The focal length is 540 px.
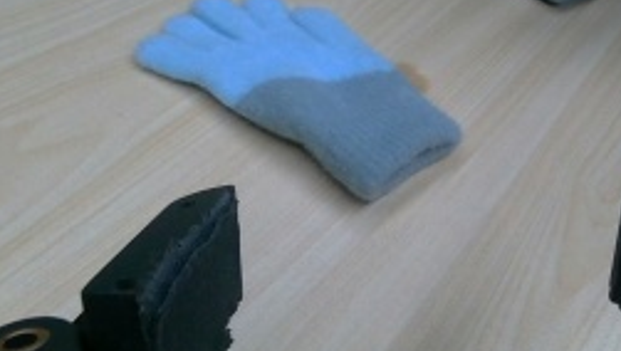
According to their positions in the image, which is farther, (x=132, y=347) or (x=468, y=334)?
(x=468, y=334)

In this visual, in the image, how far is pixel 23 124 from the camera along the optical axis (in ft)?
0.69

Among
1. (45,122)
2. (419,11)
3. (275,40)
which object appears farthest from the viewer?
(419,11)

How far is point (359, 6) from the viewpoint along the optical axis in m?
0.28

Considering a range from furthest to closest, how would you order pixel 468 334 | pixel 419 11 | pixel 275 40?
pixel 419 11 → pixel 275 40 → pixel 468 334

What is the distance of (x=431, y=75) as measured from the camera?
24.6cm

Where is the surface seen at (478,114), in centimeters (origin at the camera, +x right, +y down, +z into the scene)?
(7.5, -2.7, 23.1)

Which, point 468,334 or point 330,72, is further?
point 330,72

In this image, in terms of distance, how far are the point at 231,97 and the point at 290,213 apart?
54 millimetres

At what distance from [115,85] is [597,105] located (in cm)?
21.5

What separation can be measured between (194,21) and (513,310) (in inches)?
7.11

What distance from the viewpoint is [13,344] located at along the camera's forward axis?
2.66 inches

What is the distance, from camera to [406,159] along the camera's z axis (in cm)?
19.1

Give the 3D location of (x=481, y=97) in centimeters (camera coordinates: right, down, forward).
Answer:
(7.8, -3.6, 23.8)

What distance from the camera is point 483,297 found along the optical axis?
17.1 centimetres

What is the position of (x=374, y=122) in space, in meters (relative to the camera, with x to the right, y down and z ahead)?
(0.024, -0.020, 0.197)

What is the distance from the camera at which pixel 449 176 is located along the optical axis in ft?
0.67

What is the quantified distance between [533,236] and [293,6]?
16.3 cm

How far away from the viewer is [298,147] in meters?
0.21

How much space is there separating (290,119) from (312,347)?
81 millimetres

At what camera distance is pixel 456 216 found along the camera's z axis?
7.59 inches

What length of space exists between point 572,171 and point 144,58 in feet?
0.60
